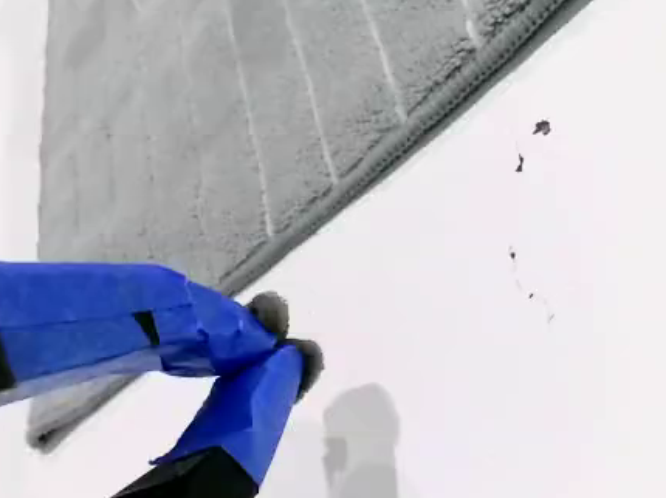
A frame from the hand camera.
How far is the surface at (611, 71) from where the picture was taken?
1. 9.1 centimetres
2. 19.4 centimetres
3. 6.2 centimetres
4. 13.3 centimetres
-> 4. 13.3 centimetres
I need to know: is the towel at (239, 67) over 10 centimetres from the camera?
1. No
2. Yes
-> 2. Yes
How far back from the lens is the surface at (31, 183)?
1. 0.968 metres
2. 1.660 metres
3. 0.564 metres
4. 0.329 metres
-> 4. 0.329 metres
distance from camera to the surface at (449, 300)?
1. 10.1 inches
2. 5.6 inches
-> 2. 5.6 inches
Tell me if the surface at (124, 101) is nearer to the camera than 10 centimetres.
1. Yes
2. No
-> 2. No
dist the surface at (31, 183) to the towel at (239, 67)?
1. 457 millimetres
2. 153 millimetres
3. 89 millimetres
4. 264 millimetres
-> 2. 153 millimetres
